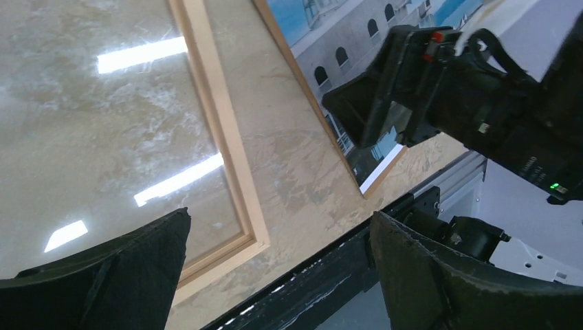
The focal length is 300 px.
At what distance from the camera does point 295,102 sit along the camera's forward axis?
1.026 feet

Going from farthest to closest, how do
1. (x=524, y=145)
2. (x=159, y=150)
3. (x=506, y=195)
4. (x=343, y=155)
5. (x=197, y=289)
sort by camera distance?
(x=506, y=195) > (x=343, y=155) > (x=197, y=289) > (x=159, y=150) > (x=524, y=145)

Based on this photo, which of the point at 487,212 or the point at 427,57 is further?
the point at 487,212

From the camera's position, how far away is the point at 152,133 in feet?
0.780

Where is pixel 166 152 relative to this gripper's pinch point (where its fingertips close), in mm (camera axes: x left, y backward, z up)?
(101, -99, 37)

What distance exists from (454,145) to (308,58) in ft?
1.260

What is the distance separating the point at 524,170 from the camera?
19.6 centimetres

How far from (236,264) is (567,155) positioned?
27.5 centimetres

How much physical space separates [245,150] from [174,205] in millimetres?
82

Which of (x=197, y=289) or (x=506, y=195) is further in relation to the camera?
(x=506, y=195)

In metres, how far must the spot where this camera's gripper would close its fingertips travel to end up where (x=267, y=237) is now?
0.171

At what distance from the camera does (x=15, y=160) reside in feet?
0.630

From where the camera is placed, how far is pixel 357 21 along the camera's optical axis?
1.085 feet

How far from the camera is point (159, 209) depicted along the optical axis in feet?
0.841

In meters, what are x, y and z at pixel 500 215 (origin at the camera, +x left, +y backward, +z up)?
(-0.470, -0.673, -0.110)

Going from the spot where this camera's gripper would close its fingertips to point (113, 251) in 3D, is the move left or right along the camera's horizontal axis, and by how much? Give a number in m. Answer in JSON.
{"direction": "left", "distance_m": 0.048}

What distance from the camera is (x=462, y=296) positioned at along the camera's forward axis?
68mm

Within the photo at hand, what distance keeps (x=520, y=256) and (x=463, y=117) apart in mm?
271

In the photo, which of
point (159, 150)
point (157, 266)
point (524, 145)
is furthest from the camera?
point (159, 150)

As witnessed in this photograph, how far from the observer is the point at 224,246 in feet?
0.987

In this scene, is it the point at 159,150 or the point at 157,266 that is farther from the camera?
the point at 159,150

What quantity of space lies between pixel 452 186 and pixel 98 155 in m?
0.593

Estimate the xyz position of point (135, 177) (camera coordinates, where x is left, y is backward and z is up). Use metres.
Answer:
(0.131, -0.238, -0.008)

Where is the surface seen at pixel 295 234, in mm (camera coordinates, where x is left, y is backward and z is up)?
(1, -364, -82)

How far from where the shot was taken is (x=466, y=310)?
0.067 m

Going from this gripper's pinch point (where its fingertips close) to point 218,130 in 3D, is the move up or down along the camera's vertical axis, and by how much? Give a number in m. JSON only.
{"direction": "up", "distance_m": 0.057}

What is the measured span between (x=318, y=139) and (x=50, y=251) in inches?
10.37
